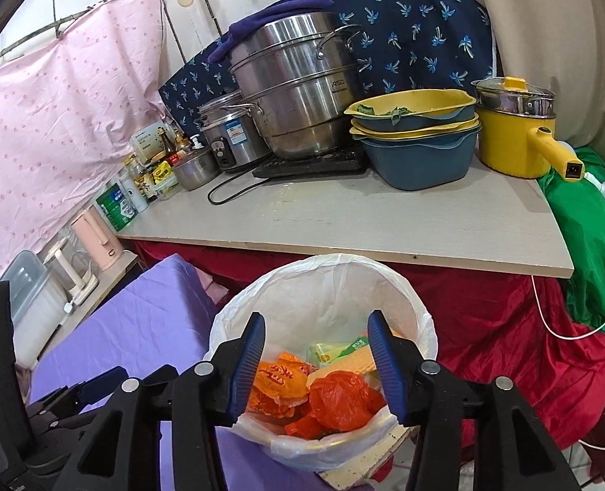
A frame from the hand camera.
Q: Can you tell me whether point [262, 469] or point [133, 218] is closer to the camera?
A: Point [262, 469].
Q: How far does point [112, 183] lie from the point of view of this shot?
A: 0.986 metres.
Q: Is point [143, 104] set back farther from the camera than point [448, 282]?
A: Yes.
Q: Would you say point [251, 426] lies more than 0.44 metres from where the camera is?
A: No.
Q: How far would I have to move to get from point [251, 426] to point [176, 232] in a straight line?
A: 0.540 metres.
